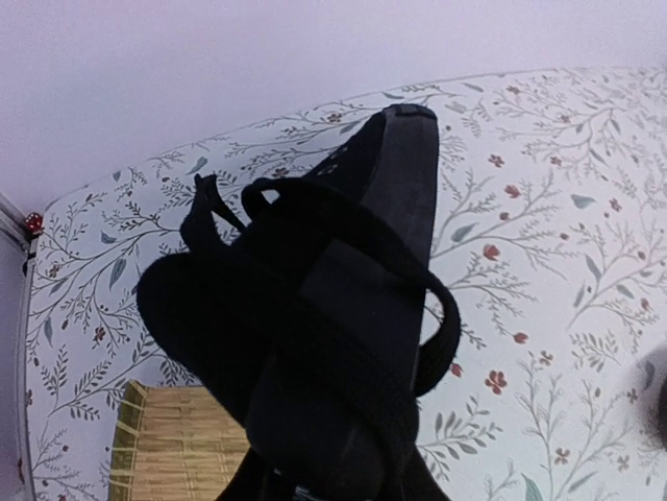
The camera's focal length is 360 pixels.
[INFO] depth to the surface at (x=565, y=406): 202 mm
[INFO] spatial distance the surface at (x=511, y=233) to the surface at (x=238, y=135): 290 mm
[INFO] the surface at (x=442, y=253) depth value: 275 mm
